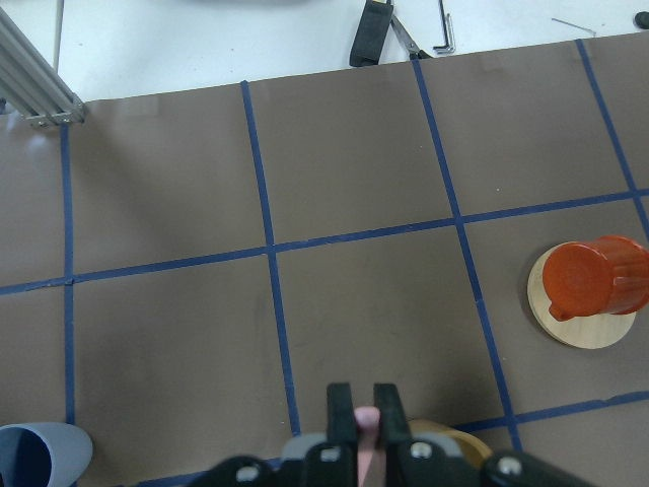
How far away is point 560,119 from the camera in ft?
2.064

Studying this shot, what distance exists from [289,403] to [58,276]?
31.2cm

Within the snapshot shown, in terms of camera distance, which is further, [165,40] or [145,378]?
[165,40]

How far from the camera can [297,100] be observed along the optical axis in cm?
62.9

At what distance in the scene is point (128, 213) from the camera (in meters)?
0.582

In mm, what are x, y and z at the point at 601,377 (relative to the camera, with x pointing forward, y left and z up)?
(539, -316, -154)

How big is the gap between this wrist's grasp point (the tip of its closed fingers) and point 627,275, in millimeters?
343

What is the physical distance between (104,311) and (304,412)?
25.9cm

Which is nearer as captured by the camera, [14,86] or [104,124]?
[14,86]

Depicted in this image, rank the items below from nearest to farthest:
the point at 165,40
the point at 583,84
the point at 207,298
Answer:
the point at 207,298
the point at 583,84
the point at 165,40

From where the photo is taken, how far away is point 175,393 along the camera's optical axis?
1.727 ft

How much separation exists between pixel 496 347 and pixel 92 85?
0.679m

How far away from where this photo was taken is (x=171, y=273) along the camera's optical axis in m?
0.563

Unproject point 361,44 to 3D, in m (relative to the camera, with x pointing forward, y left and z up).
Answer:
(0.711, -0.053, 0.301)

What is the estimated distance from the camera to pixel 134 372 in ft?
1.744

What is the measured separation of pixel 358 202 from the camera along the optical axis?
592 mm

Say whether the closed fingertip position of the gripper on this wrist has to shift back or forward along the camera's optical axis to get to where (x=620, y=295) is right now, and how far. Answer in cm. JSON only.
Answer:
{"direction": "forward", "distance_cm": 23.8}

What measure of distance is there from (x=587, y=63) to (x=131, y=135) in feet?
2.059

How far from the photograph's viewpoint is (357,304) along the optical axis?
1.826 ft

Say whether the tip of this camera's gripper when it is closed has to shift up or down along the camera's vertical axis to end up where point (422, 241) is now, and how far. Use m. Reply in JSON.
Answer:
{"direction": "up", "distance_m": 0.060}

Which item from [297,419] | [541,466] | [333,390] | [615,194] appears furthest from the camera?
[615,194]

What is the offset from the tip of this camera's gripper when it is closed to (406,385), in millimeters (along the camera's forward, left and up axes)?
(373, -78, -102)

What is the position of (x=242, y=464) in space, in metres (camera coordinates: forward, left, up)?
(0.105, 0.019, -0.049)

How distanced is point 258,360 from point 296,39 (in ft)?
1.646

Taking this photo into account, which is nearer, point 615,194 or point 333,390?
point 333,390

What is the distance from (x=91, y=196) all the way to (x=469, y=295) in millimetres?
478

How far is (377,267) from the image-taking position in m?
0.569
